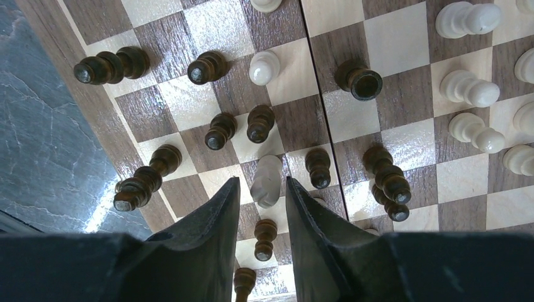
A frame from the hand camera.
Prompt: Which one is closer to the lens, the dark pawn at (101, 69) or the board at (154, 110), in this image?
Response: The dark pawn

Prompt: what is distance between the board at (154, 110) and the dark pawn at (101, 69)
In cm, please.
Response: 4.7 cm

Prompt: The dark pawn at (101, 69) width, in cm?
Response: 1.4 cm

